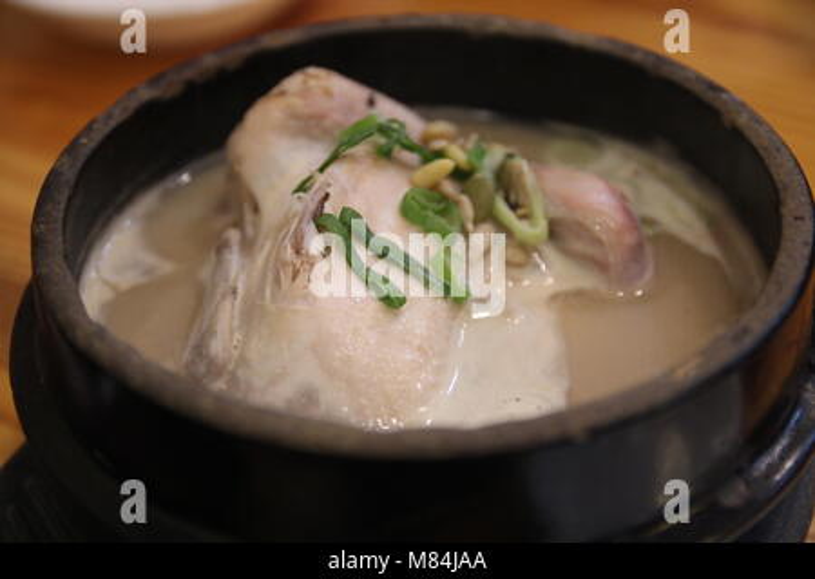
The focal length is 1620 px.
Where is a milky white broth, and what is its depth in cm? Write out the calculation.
Pixel: (533, 313)
Endpoints: (82, 281), (756, 286)
Size in pixels = √((756 - 82)² + (286 - 281)²) = 674 px
Physical size ≈ 16.0 cm
Distance from the camera = focal length · physical size / size in pixels = 1620 · 16.0 / 674 = 38.5 cm
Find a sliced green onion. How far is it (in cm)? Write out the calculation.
Pixel: (364, 134)
Endpoints: (292, 190), (408, 134)
Size in pixels = √((408 - 292)² + (190 - 134)²) = 129 px
Physical size ≈ 3.0 cm
Distance from the camera = focal length · physical size / size in pixels = 1620 · 3.0 / 129 = 37.7 cm
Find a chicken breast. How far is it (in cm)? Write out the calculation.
Pixel: (281, 265)
Endpoints: (296, 73), (328, 417)
Size in pixels = √((328 - 296)² + (417 - 73)²) = 345 px
Physical size ≈ 7.5 cm
Distance from the camera = focal length · physical size / size in pixels = 1620 · 7.5 / 345 = 35.2 cm
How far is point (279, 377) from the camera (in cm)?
34.1
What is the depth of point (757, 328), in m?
0.312
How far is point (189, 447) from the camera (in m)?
0.309
